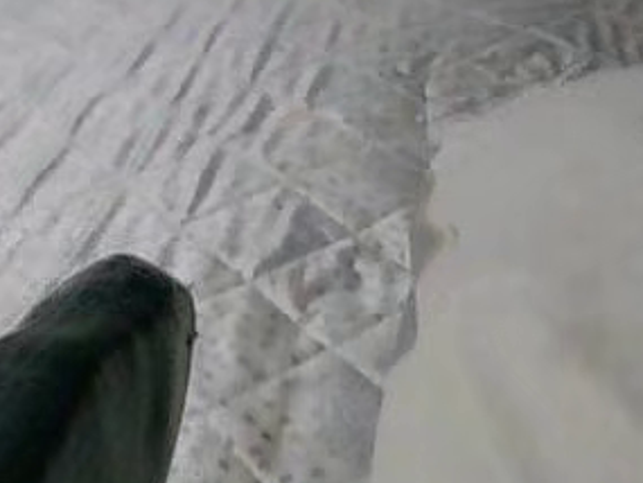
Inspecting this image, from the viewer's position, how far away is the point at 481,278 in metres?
0.431

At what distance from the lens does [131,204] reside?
30.65 inches

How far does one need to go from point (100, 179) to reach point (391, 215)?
0.261 m

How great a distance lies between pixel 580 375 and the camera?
34.2 centimetres

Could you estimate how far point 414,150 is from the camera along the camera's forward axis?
2.664 feet

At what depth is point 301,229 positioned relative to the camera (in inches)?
28.67

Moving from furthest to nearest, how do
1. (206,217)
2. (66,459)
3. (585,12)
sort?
(585,12) > (206,217) > (66,459)

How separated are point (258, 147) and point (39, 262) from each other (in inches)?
8.62

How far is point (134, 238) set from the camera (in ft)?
2.417

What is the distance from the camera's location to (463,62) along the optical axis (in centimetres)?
94.7

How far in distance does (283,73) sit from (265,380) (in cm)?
45.6

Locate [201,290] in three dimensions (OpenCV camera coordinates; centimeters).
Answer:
(-8.5, 3.5, 67.6)

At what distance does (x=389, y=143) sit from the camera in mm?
827

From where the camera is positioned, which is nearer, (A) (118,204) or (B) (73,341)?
(B) (73,341)

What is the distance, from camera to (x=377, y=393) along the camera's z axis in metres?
0.575

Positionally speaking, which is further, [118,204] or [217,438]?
[118,204]

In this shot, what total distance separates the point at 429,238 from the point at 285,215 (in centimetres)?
22.9

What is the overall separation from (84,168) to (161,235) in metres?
0.142

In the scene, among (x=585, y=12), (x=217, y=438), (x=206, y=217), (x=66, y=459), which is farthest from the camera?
(x=585, y=12)

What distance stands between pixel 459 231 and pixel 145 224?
333mm

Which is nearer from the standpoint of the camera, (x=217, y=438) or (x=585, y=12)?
(x=217, y=438)

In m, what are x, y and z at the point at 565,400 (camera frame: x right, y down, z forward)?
(0.091, 0.060, 0.337)

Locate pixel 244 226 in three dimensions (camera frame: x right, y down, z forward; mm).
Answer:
(-60, -11, 738)
